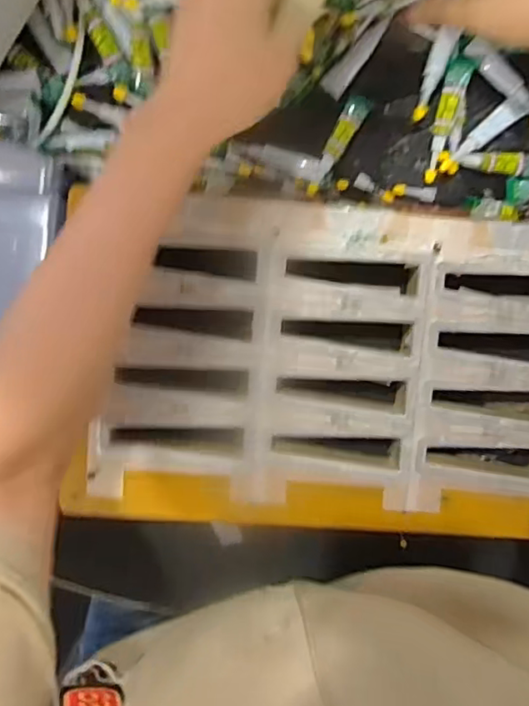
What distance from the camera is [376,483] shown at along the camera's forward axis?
0.411 meters

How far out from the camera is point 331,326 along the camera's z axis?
1.303ft

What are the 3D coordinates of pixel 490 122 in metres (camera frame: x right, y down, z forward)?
(0.162, -0.165, 0.403)

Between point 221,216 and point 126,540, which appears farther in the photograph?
point 126,540

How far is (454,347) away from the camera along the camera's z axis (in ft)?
1.324

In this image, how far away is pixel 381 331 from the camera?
1.306ft

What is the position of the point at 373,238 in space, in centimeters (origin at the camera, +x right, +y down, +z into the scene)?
(7.5, -7.8, 38.9)

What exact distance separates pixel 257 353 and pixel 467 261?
0.159m

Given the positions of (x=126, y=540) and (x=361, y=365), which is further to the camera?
(x=126, y=540)

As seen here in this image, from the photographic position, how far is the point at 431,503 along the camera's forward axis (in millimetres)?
411

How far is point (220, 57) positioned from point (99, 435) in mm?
252

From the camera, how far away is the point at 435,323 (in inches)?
15.62

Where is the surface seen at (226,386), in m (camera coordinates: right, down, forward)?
(-0.026, 0.023, 0.404)

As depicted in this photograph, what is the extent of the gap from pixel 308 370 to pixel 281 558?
0.158m

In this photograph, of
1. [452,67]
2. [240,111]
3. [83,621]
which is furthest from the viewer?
[83,621]

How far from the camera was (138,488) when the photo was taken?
411 millimetres

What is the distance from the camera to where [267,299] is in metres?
0.395

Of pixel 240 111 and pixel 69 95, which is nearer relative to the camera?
pixel 240 111

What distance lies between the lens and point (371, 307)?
39.7 centimetres

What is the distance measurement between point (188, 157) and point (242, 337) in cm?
14.2

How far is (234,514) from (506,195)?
1.008 ft

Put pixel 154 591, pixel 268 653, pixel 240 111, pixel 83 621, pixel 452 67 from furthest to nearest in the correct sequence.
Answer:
pixel 83 621
pixel 154 591
pixel 452 67
pixel 240 111
pixel 268 653

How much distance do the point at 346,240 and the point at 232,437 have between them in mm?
158
